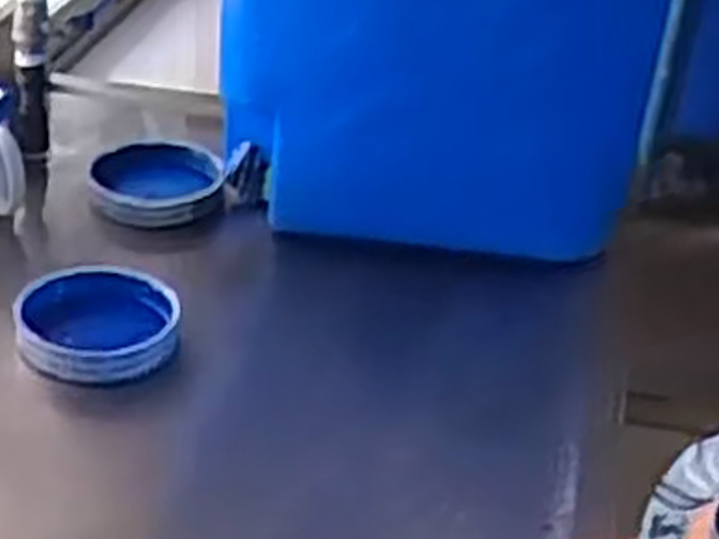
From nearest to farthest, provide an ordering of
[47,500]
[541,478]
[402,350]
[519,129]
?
[47,500]
[541,478]
[402,350]
[519,129]

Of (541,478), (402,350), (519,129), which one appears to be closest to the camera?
(541,478)

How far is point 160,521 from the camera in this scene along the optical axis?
2.584 ft

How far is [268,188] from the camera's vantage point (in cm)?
109.9

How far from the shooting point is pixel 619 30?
3.531ft

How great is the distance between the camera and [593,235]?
1191 millimetres

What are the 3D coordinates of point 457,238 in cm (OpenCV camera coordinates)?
(8.0, -2.5, 113.8)

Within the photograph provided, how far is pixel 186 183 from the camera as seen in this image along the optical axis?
113.4 centimetres

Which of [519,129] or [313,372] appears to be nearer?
[313,372]

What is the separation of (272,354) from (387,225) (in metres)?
0.212

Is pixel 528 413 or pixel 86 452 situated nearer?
pixel 86 452

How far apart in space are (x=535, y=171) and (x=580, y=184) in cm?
5.2

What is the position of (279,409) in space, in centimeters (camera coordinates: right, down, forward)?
(-5.5, 9.7, 89.3)

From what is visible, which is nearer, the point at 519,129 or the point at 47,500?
the point at 47,500

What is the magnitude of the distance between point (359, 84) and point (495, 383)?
0.820 ft

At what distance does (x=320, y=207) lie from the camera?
3.540ft

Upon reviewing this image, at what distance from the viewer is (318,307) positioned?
101.0cm

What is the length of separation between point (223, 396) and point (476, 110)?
32.8 centimetres

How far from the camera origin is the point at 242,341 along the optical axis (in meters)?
0.949

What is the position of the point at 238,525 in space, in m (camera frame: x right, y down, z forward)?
(-0.074, 0.159, 0.796)

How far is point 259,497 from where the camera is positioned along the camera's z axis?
822mm

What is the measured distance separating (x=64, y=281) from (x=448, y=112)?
0.332 m

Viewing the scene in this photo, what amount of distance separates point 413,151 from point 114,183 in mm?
256
